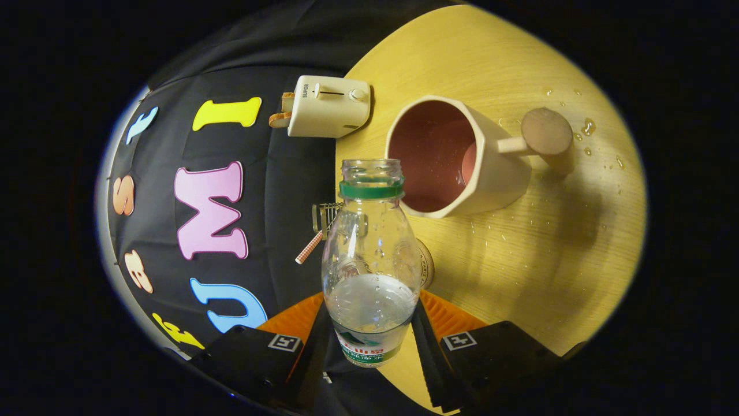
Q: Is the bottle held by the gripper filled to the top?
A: No, only partly filled.
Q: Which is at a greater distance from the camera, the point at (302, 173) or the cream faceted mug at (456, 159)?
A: the point at (302, 173)
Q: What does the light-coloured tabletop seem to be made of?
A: It seems to be made of wood or a wood-look laminate.
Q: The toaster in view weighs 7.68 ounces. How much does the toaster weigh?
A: The toaster weighs 7.68 ounces.
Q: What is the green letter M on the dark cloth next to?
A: The letter M is pink rather than green, and it sits between a yellow I and a blue U.
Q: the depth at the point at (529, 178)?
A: about 4.3 in
